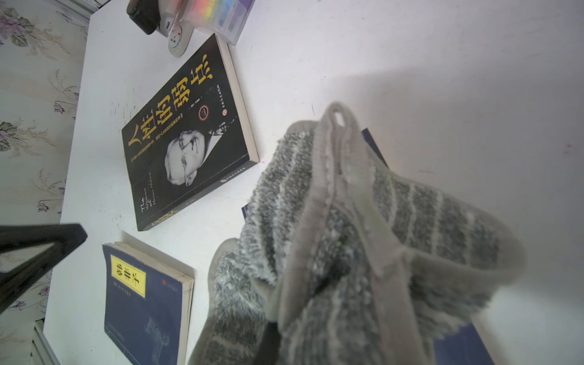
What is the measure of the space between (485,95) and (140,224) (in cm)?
37.0

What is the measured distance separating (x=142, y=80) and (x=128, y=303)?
321mm

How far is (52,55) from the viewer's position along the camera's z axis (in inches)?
20.12

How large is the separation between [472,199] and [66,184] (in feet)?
2.44

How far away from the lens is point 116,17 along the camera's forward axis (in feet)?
1.39

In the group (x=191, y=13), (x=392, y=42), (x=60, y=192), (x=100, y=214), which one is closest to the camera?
(x=392, y=42)

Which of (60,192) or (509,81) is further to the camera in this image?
(60,192)

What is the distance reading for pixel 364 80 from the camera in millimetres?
159

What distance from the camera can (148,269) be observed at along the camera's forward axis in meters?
0.26

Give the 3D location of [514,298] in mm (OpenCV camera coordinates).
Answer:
(121, 59, 111)

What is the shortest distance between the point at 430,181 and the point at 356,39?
0.385 feet

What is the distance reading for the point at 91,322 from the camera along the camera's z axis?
35.8 cm

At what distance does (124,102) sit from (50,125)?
1.094 feet

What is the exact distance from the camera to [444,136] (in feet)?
0.43

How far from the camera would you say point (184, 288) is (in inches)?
8.89

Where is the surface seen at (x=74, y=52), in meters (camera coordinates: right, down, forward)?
(-0.573, -0.318, 0.537)

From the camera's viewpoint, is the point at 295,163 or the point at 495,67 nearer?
the point at 295,163

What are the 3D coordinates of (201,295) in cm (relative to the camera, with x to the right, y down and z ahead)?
(-10.3, 12.0, 23.3)

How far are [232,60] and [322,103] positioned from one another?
0.13 metres

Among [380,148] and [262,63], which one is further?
[262,63]

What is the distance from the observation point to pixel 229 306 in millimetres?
109

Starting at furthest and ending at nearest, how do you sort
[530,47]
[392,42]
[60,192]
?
[60,192]
[392,42]
[530,47]

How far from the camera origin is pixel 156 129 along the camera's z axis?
276 mm
